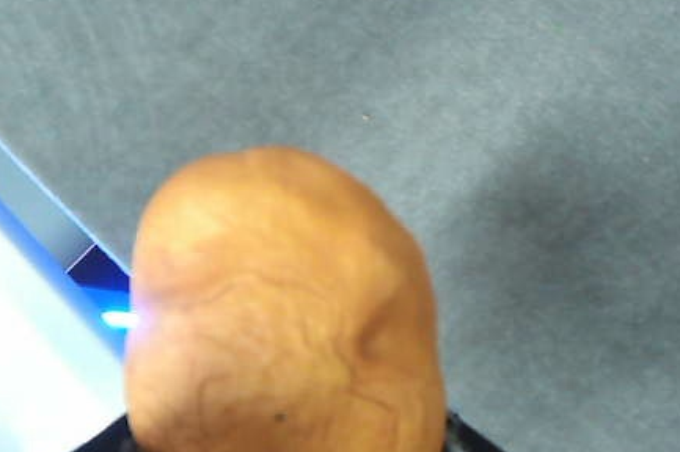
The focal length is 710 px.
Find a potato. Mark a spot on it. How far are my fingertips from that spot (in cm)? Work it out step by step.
Where the fingertips would meet: at (299, 424), depth ≈ 13.4 cm
Potato: at (283, 399), depth ≈ 9.9 cm
Forward = object depth - fingertip depth = 9.9 - 13.4 = -3.5 cm
Right of the fingertips ≈ -0.2 cm
Down from the fingertips ≈ -1.0 cm
Straight-line distance = sqrt(forward^2 + right^2 + down^2) = sqrt((-3.5)^2 + (-0.2)^2 + (-1.0)^2) = 3.6 cm
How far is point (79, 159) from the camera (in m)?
0.281
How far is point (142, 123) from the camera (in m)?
0.276
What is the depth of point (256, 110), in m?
0.268
